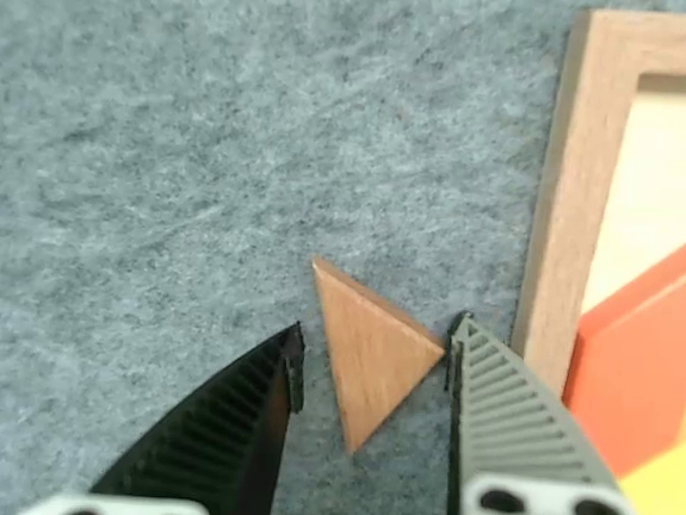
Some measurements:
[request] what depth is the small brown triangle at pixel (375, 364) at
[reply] Around 0.117 m.
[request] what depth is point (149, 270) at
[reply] Around 0.118 m.
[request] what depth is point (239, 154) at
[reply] Around 0.110 m.
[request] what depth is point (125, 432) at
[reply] Around 0.133 m.
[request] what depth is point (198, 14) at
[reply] Around 0.101 m.
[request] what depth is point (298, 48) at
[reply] Around 0.103 m.
